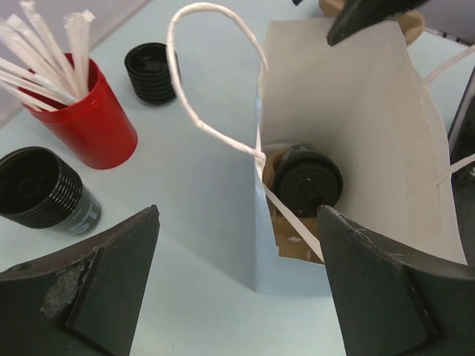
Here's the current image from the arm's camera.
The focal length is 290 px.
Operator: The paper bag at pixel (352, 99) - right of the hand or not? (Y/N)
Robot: Y
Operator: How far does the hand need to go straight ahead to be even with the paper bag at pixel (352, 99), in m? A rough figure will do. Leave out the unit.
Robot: 0.21
